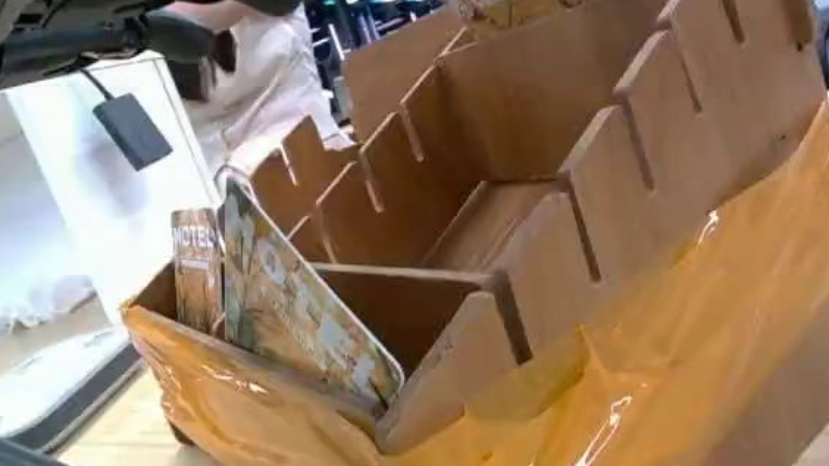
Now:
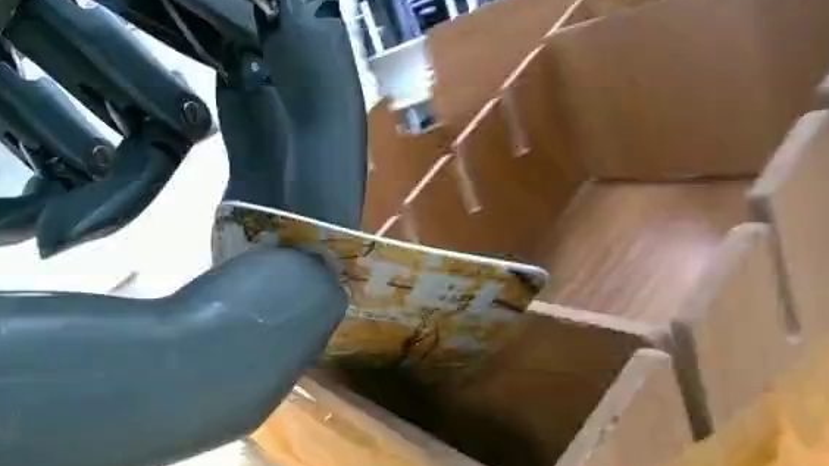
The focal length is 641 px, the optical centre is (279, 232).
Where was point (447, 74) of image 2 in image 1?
[363, 94]
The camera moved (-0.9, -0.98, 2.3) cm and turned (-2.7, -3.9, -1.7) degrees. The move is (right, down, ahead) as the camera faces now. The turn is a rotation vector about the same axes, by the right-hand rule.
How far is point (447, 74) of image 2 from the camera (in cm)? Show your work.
Same point in image 1: (363, 94)
Lens distortion: small
With the camera's turn undone = (363, 94) rotated by (2.7, 3.9, 1.7) degrees = (414, 64)
Parallax in x = 414 - 447 = -33 px
Pixels from centre = 414 - 279 = 135 px
Depth = (focal length * move right - pixels from centre * move ahead) / parallax = (641 * (-0.9) - 135 * 2.3) / (-33) = (-576.9 - 310.5) / (-33) = -887.4 / (-33) = 26.9 cm
